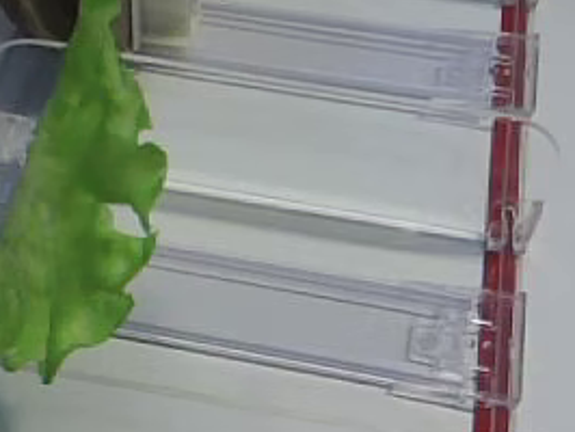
**Question:** Measure how far pixel (547, 214) and pixel (336, 158) are from each other.
A. 73 millimetres
B. 110 millimetres
**Answer:** A

**Question:** Measure how far pixel (541, 91) and pixel (325, 353) are from each other.
A. 231 millimetres
B. 140 millimetres
**Answer:** B

**Question:** Measure how far pixel (331, 57) and pixel (452, 180) are from each other.
A. 46 millimetres
B. 70 millimetres
**Answer:** B

**Question:** How far away does pixel (331, 57) sit from the point where this was shot?
A. 241 millimetres
B. 400 millimetres
**Answer:** B

**Question:** Would you say pixel (515, 376) or pixel (541, 91) is farther from the camera?
A. pixel (515, 376)
B. pixel (541, 91)
**Answer:** B

